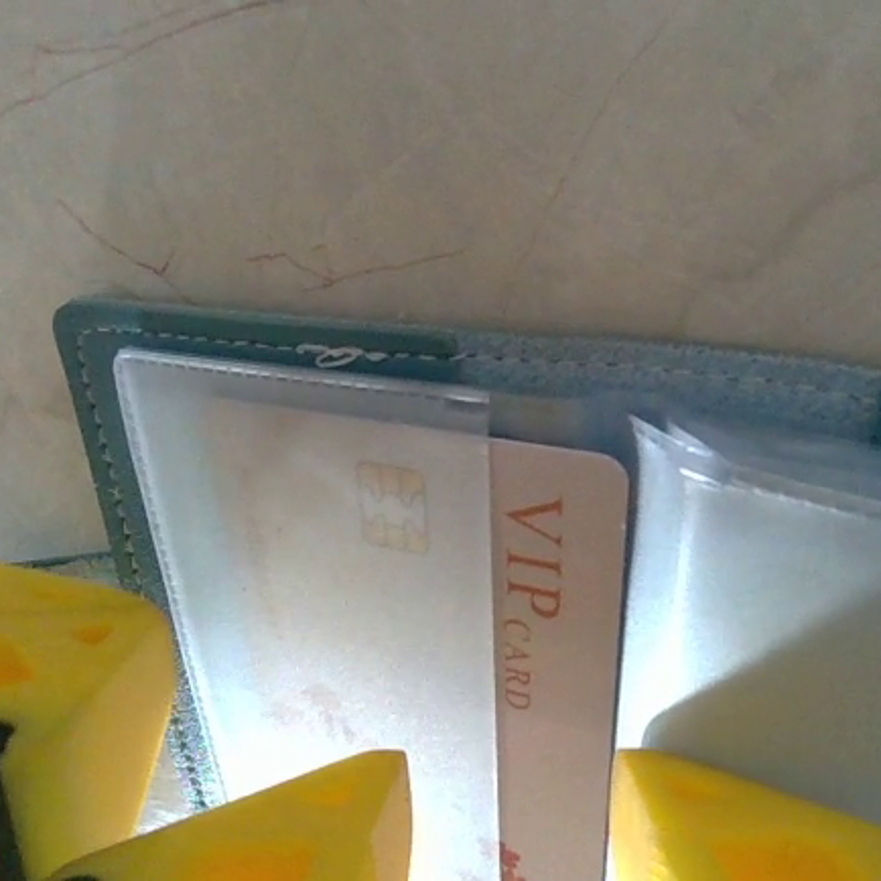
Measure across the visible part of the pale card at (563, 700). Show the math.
Physical span: about 1.5 cm
Edges: (496, 700), (616, 700)
Span in the image = 616 - 496 = 120 px
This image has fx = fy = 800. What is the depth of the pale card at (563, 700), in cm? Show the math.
Depth = focal length * physical span / span in the image = 800 * 1.5 / 120 = 10.0 cm
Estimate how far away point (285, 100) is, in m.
0.084
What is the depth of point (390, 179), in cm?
8.4
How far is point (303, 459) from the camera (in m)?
0.095
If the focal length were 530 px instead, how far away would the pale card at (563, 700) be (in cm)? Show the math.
Depth = focal length * physical span / span in the image = 530 * 1.5 / 120 = 6.6 cm
